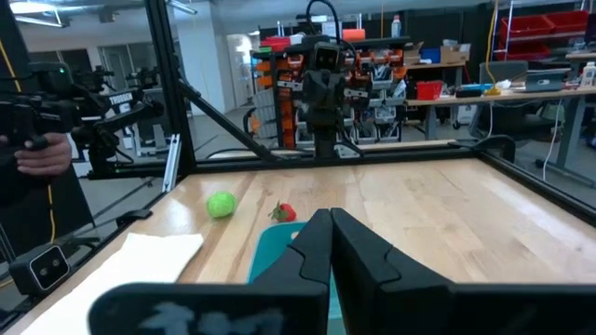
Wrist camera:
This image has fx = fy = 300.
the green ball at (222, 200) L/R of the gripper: left
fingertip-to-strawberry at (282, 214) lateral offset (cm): left 3.8
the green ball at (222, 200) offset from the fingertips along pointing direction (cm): 38.3
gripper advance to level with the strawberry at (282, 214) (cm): 34.5
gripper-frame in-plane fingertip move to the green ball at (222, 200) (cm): left 14.7, down 18.4
